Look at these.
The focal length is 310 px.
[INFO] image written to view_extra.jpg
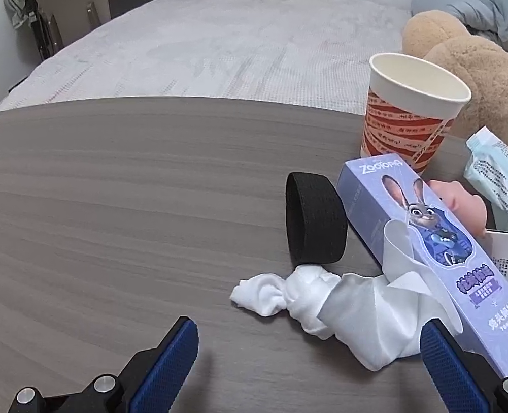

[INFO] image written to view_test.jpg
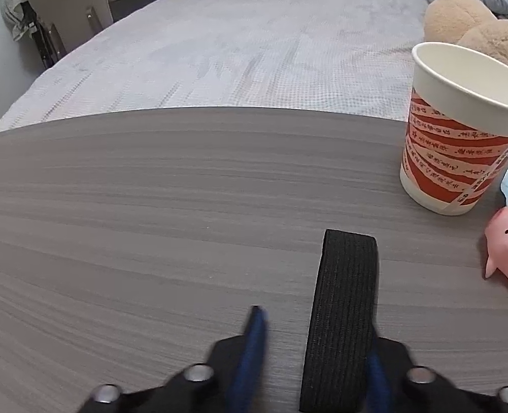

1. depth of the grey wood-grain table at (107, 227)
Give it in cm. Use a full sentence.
The distance between the lens and the grey wood-grain table at (107, 227) is 17.3 cm.
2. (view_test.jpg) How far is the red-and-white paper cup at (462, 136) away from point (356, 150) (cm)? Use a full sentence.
The actual distance between the red-and-white paper cup at (462, 136) and point (356, 150) is close to 8.5 cm.
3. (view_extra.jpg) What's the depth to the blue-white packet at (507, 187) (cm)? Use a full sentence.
In camera coordinates, the blue-white packet at (507, 187) has a depth of 16.1 cm.
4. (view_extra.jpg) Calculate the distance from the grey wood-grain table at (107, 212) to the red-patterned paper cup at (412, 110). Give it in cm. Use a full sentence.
The estimated distance from the red-patterned paper cup at (412, 110) to the grey wood-grain table at (107, 212) is 20.7 cm.
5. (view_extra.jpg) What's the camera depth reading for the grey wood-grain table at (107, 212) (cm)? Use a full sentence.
The camera is separated from the grey wood-grain table at (107, 212) by 20.0 cm.
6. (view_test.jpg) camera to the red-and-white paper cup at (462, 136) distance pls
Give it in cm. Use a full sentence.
In camera coordinates, the red-and-white paper cup at (462, 136) has a depth of 11.0 cm.
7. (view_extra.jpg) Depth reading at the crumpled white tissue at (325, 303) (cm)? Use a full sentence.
In camera coordinates, the crumpled white tissue at (325, 303) has a depth of 12.6 cm.
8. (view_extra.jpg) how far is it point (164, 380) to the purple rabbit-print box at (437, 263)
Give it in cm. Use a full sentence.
The actual distance between point (164, 380) and the purple rabbit-print box at (437, 263) is close to 12.7 cm.
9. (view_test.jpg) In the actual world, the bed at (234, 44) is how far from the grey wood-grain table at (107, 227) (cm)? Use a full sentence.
In the real scene, the bed at (234, 44) and the grey wood-grain table at (107, 227) are separated by 55.5 cm, point to point.
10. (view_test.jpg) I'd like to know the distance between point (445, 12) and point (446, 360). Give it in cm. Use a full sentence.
As the crow flies, point (445, 12) to point (446, 360) is 61.0 cm.
